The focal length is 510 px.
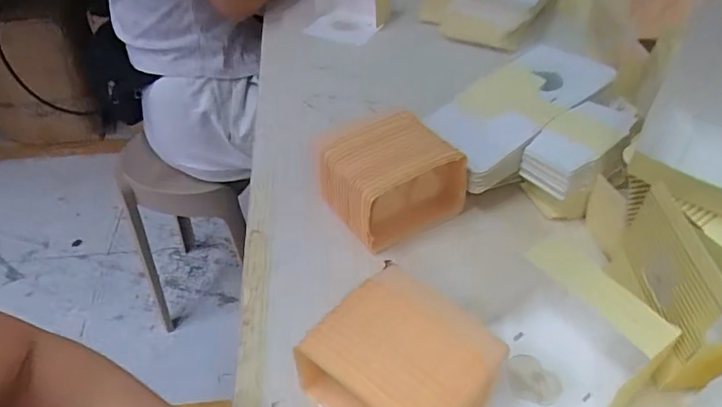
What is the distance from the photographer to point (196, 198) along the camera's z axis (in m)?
0.945

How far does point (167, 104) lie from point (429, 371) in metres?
0.696

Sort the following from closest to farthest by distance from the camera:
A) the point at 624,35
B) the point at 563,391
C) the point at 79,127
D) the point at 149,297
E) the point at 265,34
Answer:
the point at 563,391 → the point at 624,35 → the point at 265,34 → the point at 149,297 → the point at 79,127

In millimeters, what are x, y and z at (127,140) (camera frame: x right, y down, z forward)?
(-789, -213, 1723)

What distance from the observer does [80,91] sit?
5.516ft

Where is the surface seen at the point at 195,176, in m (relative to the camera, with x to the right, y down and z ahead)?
(-0.301, -0.050, 0.930)

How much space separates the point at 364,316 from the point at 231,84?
61.9 centimetres

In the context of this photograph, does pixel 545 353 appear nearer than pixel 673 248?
No

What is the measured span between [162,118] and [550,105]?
0.634 m

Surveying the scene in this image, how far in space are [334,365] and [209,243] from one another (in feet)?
3.932

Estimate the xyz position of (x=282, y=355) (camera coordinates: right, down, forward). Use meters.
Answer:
(-0.057, 0.109, 0.368)

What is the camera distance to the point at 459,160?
0.421 metres

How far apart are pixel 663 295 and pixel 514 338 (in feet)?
0.330

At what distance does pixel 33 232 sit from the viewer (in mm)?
1452

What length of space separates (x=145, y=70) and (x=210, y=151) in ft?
0.538

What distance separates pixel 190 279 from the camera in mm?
1343

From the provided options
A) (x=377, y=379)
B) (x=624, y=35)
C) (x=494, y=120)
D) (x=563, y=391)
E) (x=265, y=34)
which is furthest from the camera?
(x=265, y=34)

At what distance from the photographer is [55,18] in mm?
1589

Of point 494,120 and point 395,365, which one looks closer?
point 395,365

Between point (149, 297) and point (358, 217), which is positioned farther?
point (149, 297)

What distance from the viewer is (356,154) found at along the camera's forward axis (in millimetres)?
420

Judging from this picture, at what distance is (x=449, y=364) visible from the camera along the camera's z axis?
28.9 centimetres

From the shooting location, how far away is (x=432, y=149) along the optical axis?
41.5 cm
